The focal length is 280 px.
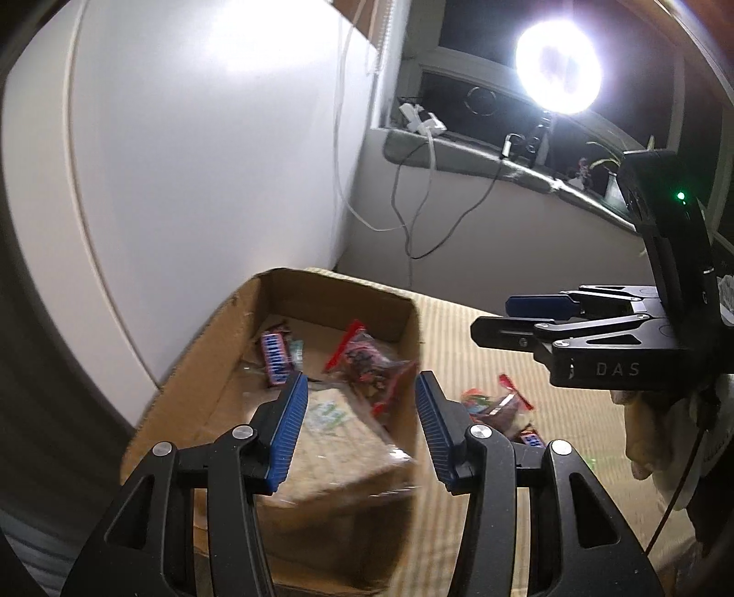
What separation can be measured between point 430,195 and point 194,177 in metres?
0.560

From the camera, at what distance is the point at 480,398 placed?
0.240 m

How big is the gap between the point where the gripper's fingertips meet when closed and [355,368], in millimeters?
104

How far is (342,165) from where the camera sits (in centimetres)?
48.1

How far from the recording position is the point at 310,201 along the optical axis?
393mm

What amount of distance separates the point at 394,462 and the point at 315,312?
199 mm

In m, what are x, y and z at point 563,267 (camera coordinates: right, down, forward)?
(0.547, -0.101, 0.613)

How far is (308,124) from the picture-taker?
0.297 metres

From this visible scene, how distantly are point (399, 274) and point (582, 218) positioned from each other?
0.529m

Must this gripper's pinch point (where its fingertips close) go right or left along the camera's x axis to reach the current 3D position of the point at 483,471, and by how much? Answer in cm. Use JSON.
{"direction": "right", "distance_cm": 3.1}

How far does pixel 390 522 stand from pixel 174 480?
141 mm

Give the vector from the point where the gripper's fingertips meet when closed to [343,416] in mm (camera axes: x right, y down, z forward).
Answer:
(-11, 39, 45)

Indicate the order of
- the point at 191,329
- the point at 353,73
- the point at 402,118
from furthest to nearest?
the point at 402,118 > the point at 353,73 > the point at 191,329

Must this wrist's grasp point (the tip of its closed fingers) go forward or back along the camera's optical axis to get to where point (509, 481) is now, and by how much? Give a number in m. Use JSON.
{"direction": "back", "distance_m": 0.080}

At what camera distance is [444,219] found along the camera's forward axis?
2.086 feet

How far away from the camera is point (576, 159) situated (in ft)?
3.100

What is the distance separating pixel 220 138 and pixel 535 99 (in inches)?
30.16

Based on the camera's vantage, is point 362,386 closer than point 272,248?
Yes

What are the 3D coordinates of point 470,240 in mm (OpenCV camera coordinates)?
(271, -159, 650)

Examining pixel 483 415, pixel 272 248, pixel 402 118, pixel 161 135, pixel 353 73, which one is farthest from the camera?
pixel 402 118

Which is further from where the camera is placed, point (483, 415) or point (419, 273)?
point (419, 273)

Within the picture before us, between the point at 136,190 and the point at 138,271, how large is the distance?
49mm

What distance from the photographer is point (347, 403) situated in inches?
7.51

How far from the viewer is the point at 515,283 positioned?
2.227ft

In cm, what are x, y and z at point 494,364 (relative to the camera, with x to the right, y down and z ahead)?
(15.8, 7.1, 30.2)

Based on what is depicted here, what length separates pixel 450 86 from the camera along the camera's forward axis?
3.322 feet

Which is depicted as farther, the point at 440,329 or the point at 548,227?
the point at 548,227
